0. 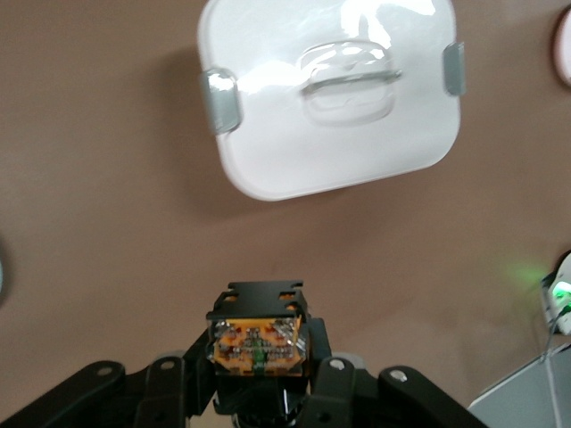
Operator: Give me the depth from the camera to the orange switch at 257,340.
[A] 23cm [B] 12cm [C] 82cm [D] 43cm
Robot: B
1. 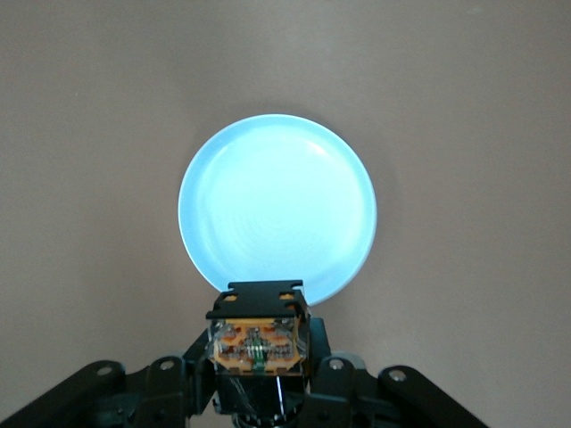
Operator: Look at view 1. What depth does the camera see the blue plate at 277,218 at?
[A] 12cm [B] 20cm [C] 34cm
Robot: C
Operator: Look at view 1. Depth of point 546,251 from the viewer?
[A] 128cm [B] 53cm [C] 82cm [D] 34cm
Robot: D
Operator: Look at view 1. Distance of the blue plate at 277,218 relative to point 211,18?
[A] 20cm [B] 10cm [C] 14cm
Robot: A
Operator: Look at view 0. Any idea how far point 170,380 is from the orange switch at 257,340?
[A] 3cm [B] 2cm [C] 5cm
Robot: A
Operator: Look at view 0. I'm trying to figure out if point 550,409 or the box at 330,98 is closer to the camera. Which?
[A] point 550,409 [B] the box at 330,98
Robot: B
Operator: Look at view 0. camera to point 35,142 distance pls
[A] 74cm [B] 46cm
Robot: B
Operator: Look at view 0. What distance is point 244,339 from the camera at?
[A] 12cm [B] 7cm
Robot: A
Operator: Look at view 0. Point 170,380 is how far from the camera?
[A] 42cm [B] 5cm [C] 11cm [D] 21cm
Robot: C
